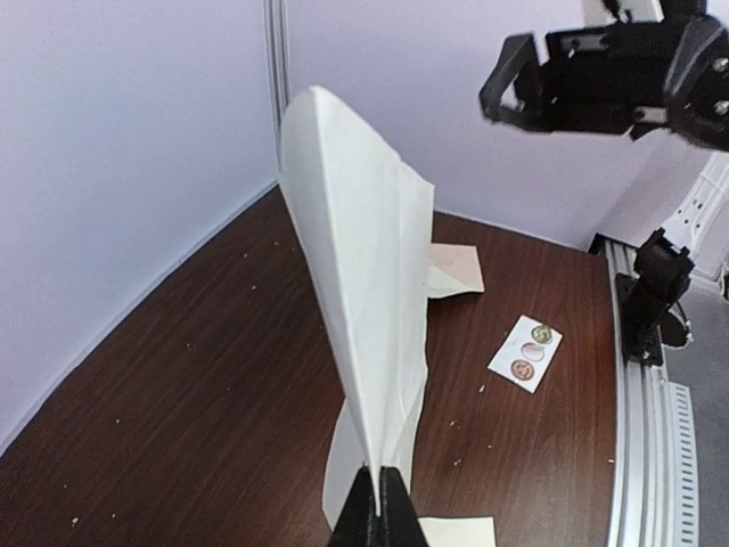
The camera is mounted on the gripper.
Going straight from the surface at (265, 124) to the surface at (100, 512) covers 760 millimeters.
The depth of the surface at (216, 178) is 671 millimeters.
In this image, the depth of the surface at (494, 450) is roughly 378 millimeters.
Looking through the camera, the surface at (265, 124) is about 761 millimeters away.
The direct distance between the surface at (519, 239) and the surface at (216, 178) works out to 581 millimeters.
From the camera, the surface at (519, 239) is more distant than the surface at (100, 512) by 376 millimeters.
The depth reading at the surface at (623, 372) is 445 millimeters.
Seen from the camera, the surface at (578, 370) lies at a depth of 453 millimeters.
